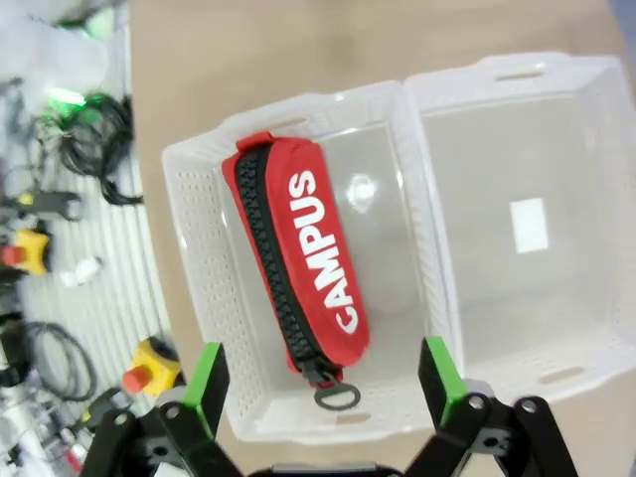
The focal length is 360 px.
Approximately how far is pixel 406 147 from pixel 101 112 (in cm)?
52.2

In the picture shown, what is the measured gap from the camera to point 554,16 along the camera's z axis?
277 millimetres

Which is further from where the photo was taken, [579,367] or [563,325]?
[563,325]

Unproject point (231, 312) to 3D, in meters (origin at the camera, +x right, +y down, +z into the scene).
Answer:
(-0.089, 0.070, 0.351)

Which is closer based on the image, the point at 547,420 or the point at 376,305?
the point at 547,420

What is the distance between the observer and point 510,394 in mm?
271

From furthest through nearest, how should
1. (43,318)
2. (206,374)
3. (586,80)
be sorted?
(43,318)
(586,80)
(206,374)

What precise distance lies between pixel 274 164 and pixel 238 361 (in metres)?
0.200

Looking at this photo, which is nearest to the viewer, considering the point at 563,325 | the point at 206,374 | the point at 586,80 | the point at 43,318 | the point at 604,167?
the point at 206,374

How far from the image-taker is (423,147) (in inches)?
10.14

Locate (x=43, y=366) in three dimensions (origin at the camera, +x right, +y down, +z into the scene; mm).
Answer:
(-658, 293, 639)

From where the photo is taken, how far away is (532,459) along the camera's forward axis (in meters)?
0.069

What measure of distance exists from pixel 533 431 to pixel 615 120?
31.4cm

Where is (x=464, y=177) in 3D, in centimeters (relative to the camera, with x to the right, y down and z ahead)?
(13.7, -6.2, 31.8)

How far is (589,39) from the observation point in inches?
10.63

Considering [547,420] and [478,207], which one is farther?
[478,207]

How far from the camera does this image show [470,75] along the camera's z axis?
0.244 metres

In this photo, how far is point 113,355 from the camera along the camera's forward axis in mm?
586

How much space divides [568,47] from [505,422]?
39.1cm

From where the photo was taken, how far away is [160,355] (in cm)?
52.8

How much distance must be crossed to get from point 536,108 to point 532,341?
23.6cm

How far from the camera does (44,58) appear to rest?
0.394 m

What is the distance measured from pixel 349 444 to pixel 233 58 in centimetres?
45.4
